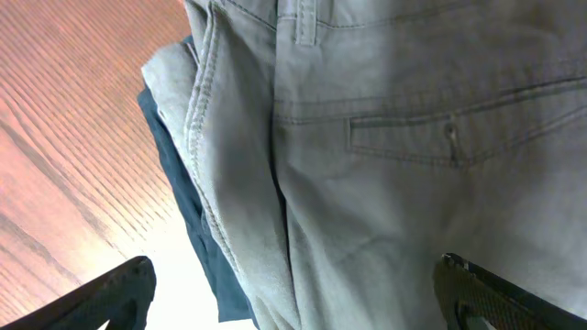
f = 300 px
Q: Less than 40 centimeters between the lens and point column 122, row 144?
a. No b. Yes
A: b
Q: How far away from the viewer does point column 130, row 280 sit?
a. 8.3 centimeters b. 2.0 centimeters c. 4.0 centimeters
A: a
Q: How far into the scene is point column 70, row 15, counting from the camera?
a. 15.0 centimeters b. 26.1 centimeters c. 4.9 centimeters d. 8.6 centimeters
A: b
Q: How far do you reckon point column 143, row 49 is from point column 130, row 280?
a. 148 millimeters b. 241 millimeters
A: b
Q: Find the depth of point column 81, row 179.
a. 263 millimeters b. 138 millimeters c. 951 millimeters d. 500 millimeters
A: a
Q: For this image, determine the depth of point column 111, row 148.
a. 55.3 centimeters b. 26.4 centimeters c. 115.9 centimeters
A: b
